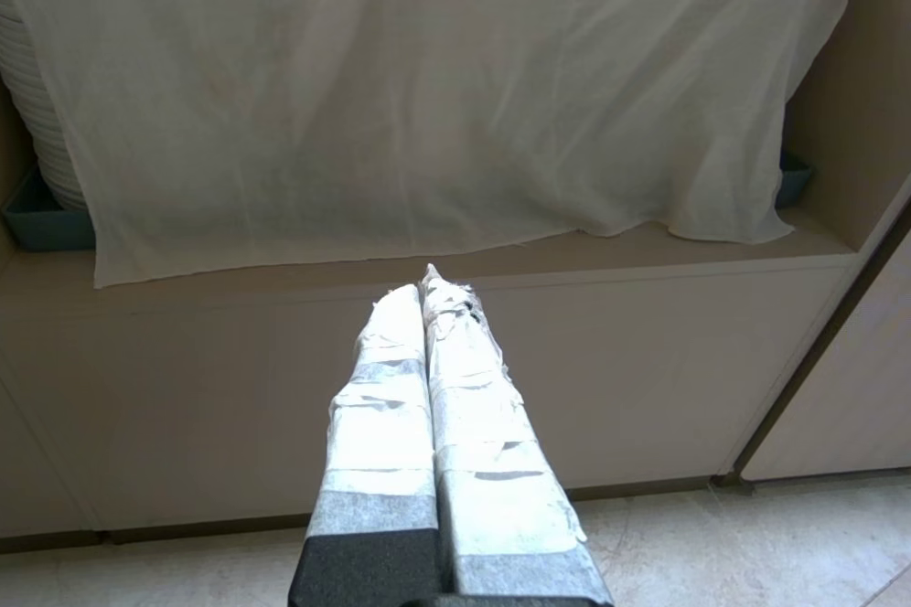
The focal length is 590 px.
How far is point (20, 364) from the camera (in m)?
0.536
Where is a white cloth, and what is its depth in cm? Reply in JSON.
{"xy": [300, 131], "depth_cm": 50.6}
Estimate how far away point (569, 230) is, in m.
0.561
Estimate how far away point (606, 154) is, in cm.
53.5
